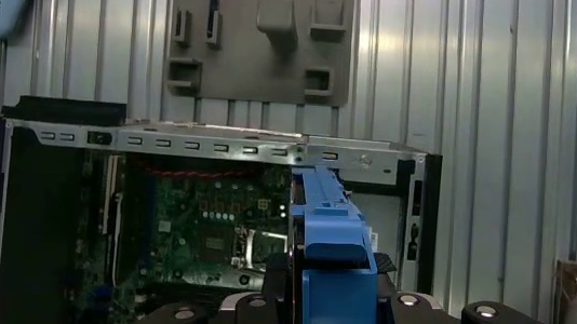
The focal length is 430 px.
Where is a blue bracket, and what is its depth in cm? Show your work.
Position in the image: (339, 273)
Endpoints: (306, 267), (373, 262)
Apparent span = √((373 − 306)² + (267 − 262)²) = 67 px
True span ≈ 2.0 cm
Distance = focal length × true span ÷ apparent span = 430 × 2.0 ÷ 67 = 12.8 cm
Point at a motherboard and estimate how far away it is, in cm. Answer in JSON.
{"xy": [172, 232], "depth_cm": 47.9}
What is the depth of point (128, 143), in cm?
32.4
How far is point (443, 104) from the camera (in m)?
0.491
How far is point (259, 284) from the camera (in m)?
0.474
